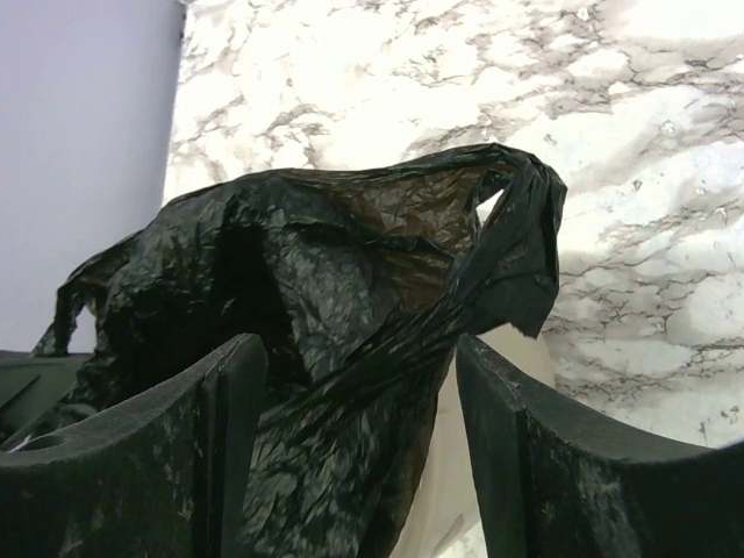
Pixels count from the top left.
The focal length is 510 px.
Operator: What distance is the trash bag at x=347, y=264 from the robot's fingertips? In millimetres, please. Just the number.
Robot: 66
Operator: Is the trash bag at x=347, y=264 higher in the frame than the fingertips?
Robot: yes
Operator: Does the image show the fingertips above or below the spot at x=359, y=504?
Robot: above
